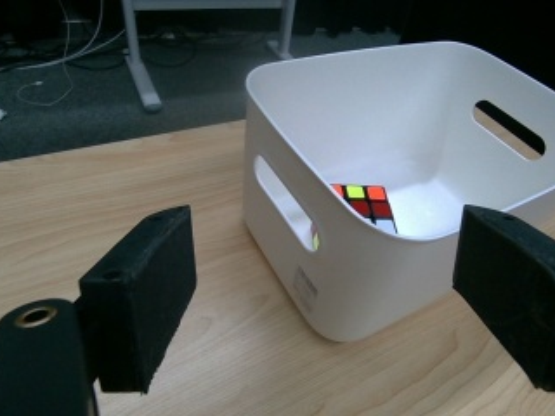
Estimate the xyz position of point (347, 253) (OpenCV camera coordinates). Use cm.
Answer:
(3.9, 2.5, 20.7)

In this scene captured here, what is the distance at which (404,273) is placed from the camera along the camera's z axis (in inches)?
8.24

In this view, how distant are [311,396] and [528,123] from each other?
0.303 m

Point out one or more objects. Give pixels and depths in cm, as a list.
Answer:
- colourful puzzle cube (365,203): 31.5 cm
- white plastic bin (328,286): 23.9 cm

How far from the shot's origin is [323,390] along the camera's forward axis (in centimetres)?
27.1

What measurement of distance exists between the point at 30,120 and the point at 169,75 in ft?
1.947

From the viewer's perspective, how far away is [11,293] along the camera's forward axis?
28.9cm

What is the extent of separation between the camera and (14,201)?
347mm

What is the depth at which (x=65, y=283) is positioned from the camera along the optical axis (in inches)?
11.81

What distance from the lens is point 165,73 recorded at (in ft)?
5.610

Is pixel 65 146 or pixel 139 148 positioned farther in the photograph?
pixel 65 146

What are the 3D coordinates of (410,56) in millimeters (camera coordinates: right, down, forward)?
(125, -143, 350)

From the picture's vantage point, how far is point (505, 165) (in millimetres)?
366

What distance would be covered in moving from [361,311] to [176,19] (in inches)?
81.57

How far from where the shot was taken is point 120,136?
1.389 meters

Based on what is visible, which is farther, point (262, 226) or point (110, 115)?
point (110, 115)

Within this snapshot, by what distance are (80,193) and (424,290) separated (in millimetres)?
318

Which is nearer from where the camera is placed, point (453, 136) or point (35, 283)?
point (35, 283)
